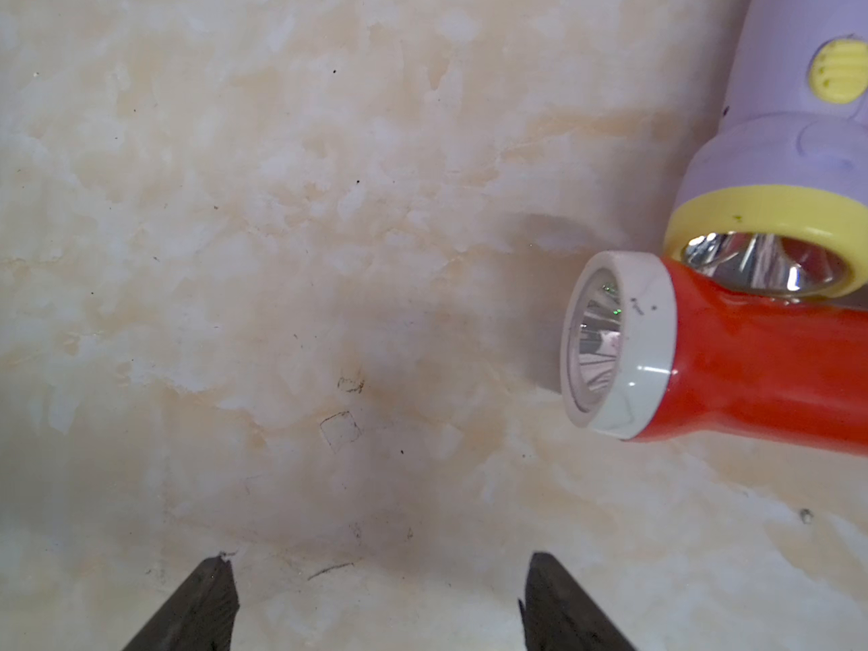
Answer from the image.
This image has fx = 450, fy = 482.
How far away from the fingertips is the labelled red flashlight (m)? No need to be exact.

Something like 0.08 m.

